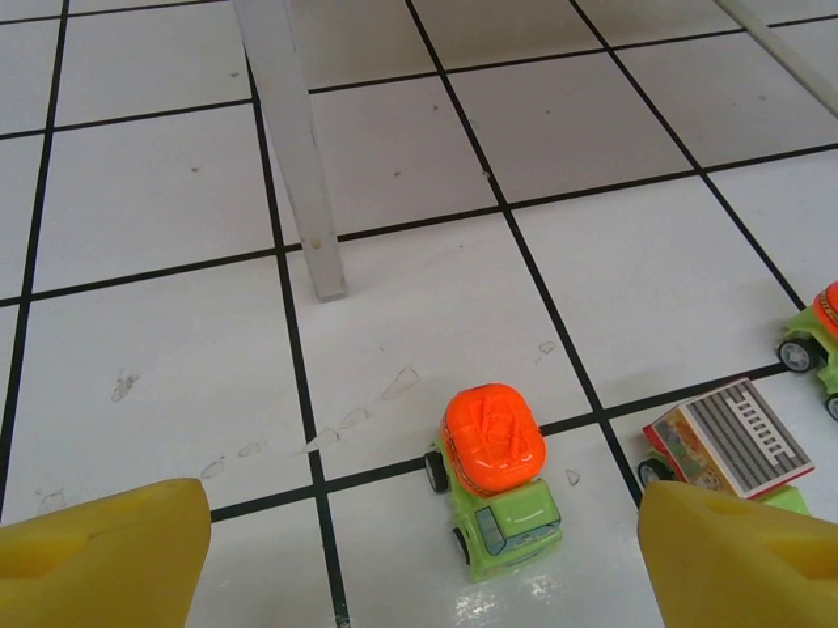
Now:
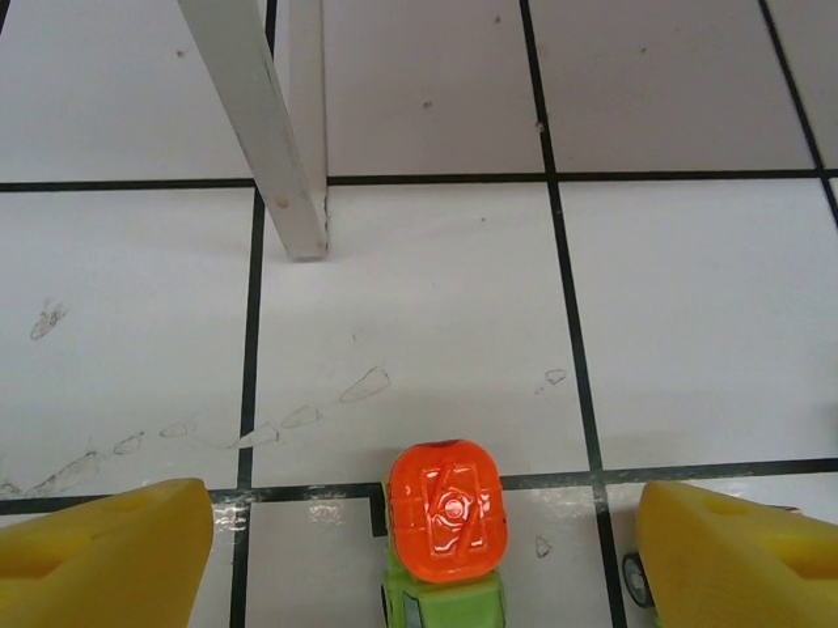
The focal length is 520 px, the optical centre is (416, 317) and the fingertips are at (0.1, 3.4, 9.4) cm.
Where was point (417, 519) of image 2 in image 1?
[474, 441]
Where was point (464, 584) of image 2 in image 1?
[520, 484]
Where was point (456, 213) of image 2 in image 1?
[439, 245]
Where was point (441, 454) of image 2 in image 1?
[481, 391]
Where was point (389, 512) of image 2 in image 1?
[449, 452]
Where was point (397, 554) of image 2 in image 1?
[464, 477]
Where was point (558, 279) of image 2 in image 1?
[529, 276]
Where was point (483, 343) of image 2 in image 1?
[485, 334]
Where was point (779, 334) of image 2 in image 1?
[705, 285]
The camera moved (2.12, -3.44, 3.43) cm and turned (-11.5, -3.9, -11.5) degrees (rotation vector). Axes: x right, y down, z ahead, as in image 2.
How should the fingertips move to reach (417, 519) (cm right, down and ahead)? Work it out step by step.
In image 1: (474, 441)
Lens distortion: small
With the camera's turn undone = (474, 441) rotated by (11.5, 3.9, 11.5) degrees = (493, 348)
Shift in y = 348 - 519 = -171 px
Pixels from centre = 348 - 317 = 31 px
Depth = (focal length * move down - pixels from centre * move ahead) / shift = (520 * (-3.44) - 31 * 3.43) / (-171) = (-1788.8 - 106.33) / (-171) = -1895.13 / (-171) = 11.1 cm
Right of the camera = (x - centre x) * depth / focal length = (417 - 416) * 11.1 / 520 = 0.0 cm
Down from the camera = (y - centre y) * depth / focal length = (519 - 317) * 11.1 / 520 = 4.3 cm
From the fingertips = (right, down, depth) - fingertips = (0.0, 4.3, 11.1) - (0.1, 3.4, 9.4) = (-0.1, 0.9, 1.7) cm
Between the fingers? maybe
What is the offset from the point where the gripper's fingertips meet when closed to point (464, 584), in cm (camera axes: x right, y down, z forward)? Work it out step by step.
In image 1: (520, 484)
Lens distortion: small
With the camera's turn undone = (520, 484) rotated by (11.5, 3.9, 11.5) degrees = (527, 397)
Shift in y = 397 - 584 = -187 px
Pixels from centre = 397 - 317 = 80 px
Depth = (focal length * move down - pixels from centre * move ahead) / shift = (520 * (-3.44) - 80 * 3.43) / (-187) = (-1788.8 - 274.4) / (-187) = -2063.2 / (-187) = 11.0 cm
Right of the camera = (x - centre x) * depth / focal length = (464 - 416) * 11.0 / 520 = 1.0 cm
Down from the camera = (y - centre y) * depth / focal length = (584 - 317) * 11.0 / 520 = 5.6 cm
From the fingertips = (right, down, depth) - fingertips = (1.0, 5.6, 11.0) - (0.1, 3.4, 9.4) = (0.9, 2.2, 1.6) cm
Between the fingers? no
